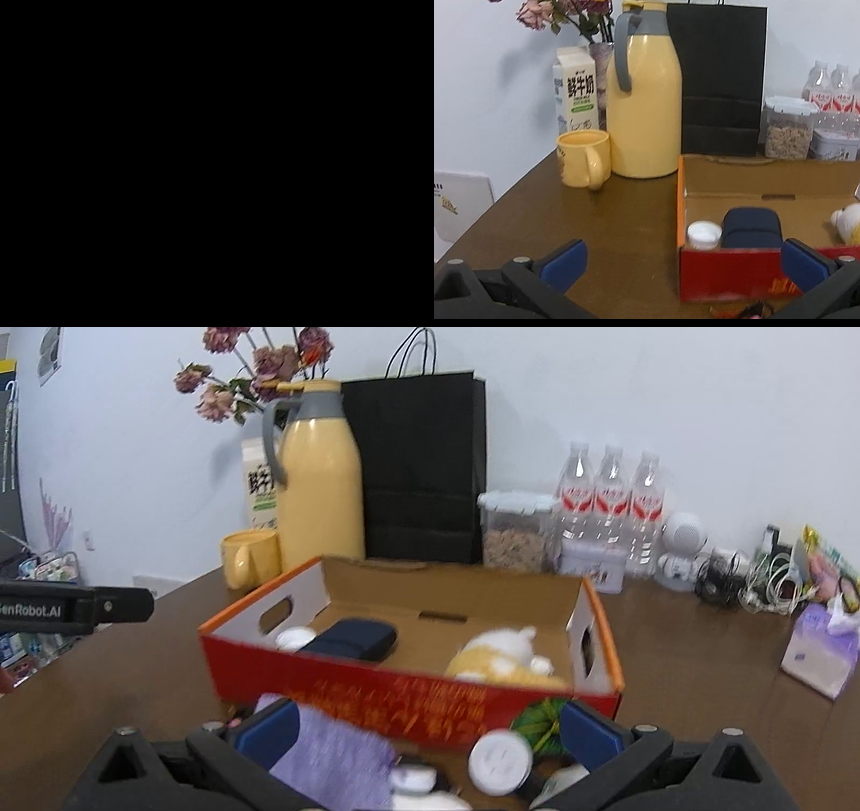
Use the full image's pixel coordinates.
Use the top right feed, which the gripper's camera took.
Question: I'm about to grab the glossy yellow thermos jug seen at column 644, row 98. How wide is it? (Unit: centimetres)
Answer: 13.2 cm

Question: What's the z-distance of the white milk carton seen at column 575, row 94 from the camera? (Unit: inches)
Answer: 22.2 in

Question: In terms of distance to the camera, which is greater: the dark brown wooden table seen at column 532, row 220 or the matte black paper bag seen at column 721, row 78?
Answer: The matte black paper bag

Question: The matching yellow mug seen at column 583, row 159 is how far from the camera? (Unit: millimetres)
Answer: 469 mm

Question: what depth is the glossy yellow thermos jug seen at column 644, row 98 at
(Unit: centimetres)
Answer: 48.5 cm

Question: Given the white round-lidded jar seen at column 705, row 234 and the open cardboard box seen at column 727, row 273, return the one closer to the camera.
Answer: The open cardboard box

